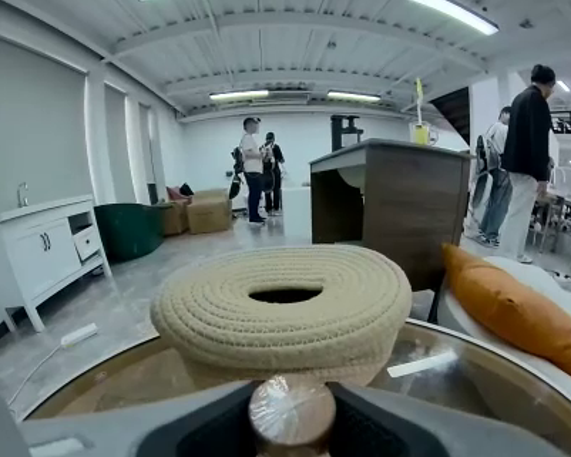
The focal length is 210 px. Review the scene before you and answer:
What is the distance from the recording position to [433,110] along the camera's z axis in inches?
188.29

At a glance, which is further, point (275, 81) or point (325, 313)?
point (275, 81)

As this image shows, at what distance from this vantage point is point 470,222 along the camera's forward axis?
9.088 ft

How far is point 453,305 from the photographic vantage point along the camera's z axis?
1.553 ft

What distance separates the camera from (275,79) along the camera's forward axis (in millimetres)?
3927

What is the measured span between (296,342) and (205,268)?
0.12 meters

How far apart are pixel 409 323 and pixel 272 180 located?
361.2 cm

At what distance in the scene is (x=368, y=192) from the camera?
2.199ft

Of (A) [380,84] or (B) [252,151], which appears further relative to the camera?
(A) [380,84]

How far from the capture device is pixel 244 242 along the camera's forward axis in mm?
2509

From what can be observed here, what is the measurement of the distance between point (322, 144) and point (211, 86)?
2.87 metres

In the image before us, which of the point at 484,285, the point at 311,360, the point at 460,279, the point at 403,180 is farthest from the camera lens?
the point at 403,180

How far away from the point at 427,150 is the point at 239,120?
550.5 cm

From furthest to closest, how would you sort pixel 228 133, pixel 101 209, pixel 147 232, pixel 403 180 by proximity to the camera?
1. pixel 228 133
2. pixel 147 232
3. pixel 101 209
4. pixel 403 180

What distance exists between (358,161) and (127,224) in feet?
8.15

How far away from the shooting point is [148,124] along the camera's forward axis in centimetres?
394.0

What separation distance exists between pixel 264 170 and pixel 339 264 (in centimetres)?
355.5

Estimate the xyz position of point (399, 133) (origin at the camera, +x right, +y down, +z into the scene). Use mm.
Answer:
(2970, -2659, 5307)

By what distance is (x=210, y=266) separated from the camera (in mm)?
203

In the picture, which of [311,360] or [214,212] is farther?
[214,212]

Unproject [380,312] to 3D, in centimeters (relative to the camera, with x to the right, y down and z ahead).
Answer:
(6.2, 5.2, 12.3)

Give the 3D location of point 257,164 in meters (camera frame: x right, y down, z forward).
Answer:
(-0.445, -1.012, 3.412)

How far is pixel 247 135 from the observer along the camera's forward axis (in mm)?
3334
